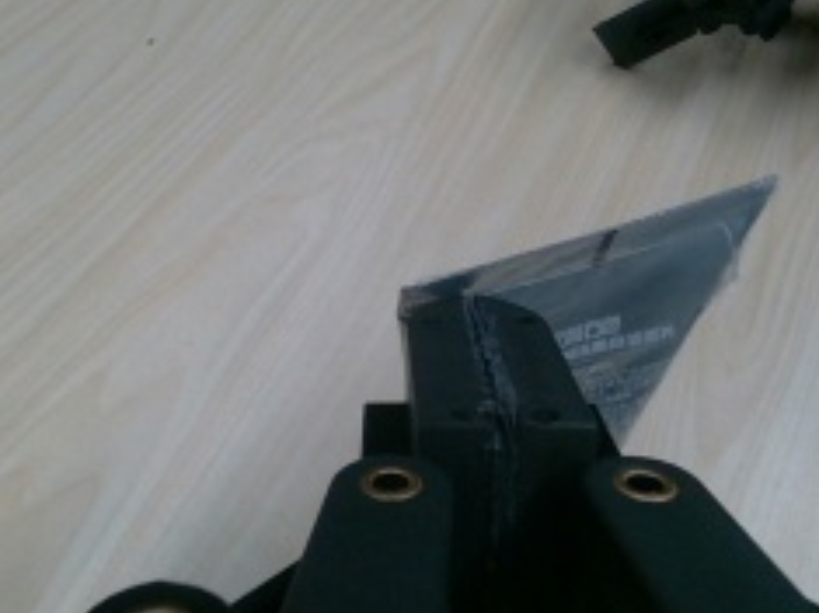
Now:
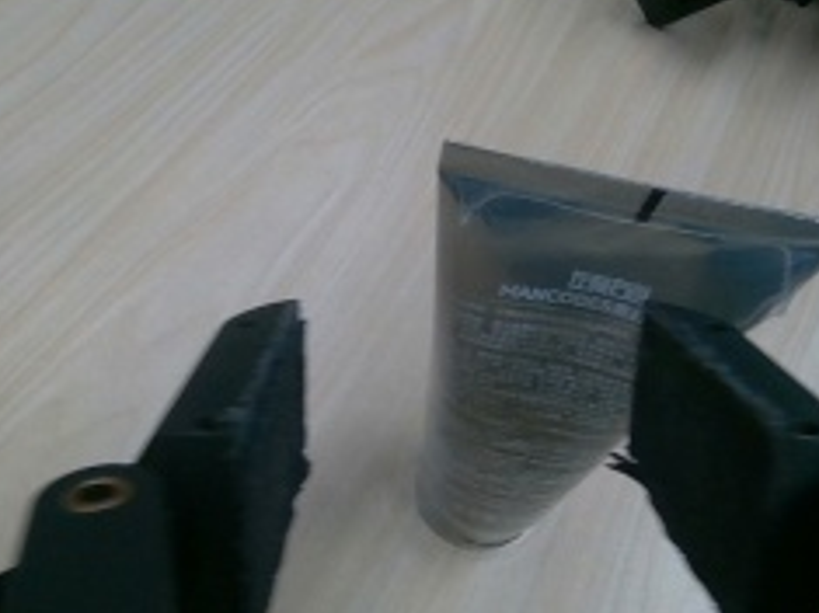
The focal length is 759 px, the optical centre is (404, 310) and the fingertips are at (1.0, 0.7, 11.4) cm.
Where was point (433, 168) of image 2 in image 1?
[401, 219]
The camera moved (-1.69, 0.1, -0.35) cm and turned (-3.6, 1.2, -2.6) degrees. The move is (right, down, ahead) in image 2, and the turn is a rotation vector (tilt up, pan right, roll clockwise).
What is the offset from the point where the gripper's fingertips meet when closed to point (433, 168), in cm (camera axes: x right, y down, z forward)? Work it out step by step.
In image 1: (401, 219)
Lens distortion: small
Corrected for the turn = (401, 219) rotated by (3.6, -1.2, 2.6) degrees = (390, 170)
Disparity in x = 390 - 433 = -43 px
Pixels from centre = 390 - 404 = -14 px
Depth = (focal length × move right - pixels from centre × move ahead) / disparity = (759 × (-1.69) - (-14) × (-0.35)) / (-43) = (-1282.71 - 4.9) / (-43) = -1287.61 / (-43) = 29.9 cm
Right of the camera = (x - centre x) × depth / focal length = (433 - 404) × 29.9 / 759 = 1.1 cm
Down from the camera = (y - centre y) × depth / focal length = (168 - 310) × 29.9 / 759 = -5.6 cm
Offset = (right, down, depth) - fingertips = (1.1, -5.6, 29.9) - (1.0, 0.7, 11.4) = (0.1, -6.3, 18.5) cm
Between the fingers? no
